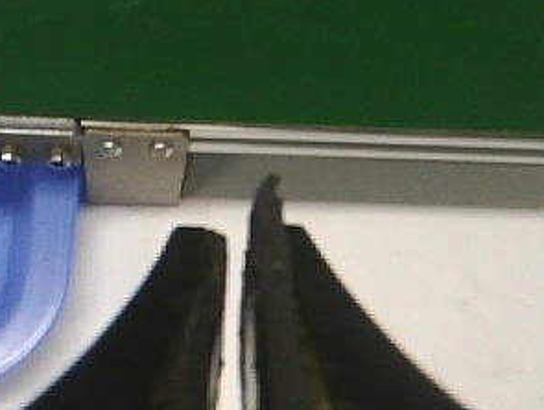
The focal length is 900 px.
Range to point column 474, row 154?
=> 29.9 cm
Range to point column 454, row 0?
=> 30.6 cm
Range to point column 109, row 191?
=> 32.3 cm
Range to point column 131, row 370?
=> 8.1 cm
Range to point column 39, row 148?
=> 27.8 cm
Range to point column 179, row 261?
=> 10.5 cm
